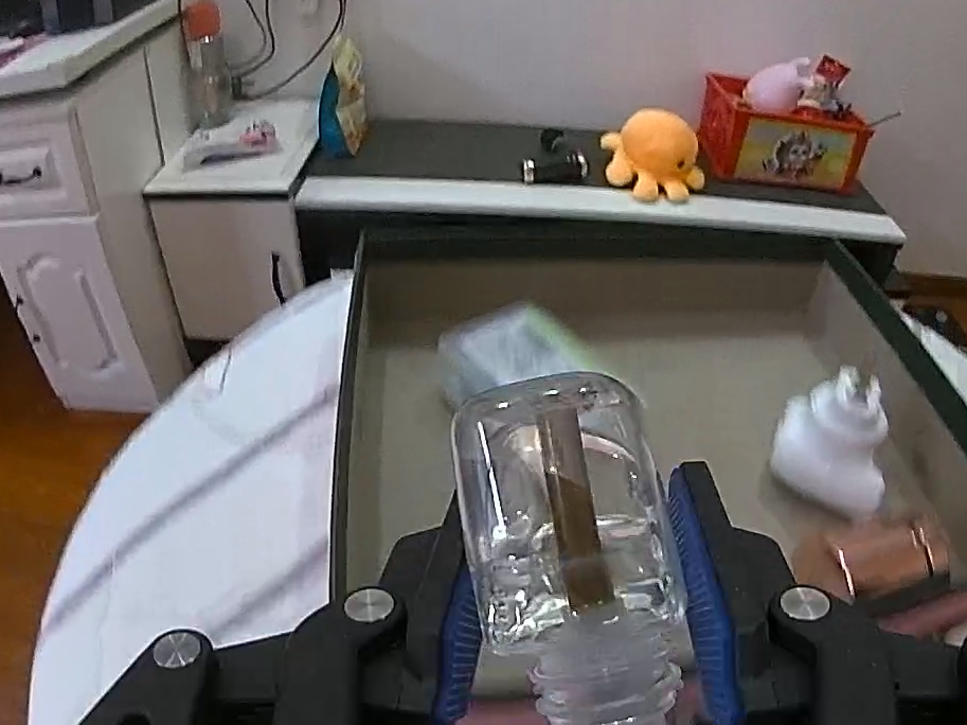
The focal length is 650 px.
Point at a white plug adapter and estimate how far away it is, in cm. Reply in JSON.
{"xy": [827, 455], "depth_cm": 26.9}
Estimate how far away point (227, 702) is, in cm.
6.1
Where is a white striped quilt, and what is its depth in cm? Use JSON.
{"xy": [190, 494], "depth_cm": 24.6}
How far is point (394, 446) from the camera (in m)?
0.286
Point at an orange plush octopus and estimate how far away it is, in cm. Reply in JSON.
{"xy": [654, 149], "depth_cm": 114.1}
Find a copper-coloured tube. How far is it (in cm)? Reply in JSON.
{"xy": [885, 552], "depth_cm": 21.5}
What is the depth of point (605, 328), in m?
0.369
